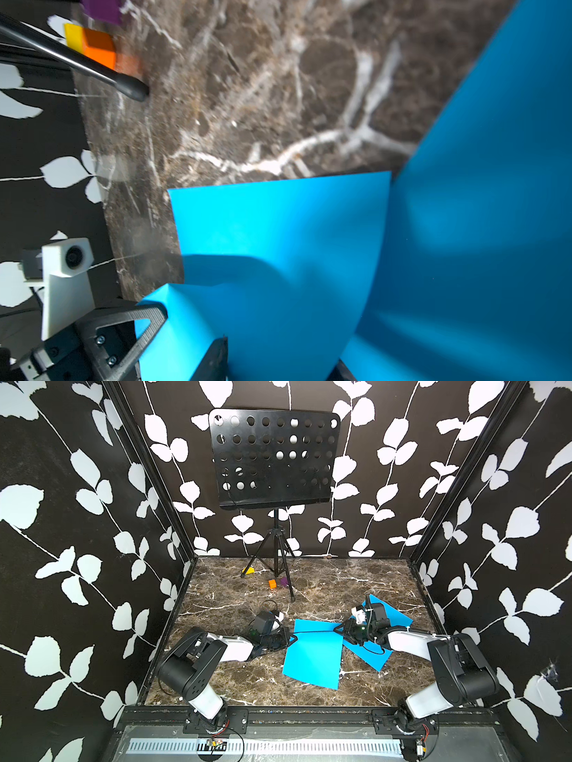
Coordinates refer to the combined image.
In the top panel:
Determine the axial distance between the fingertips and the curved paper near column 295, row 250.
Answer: 3.7 cm
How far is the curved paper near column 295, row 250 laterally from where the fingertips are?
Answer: Right by 1.5 cm
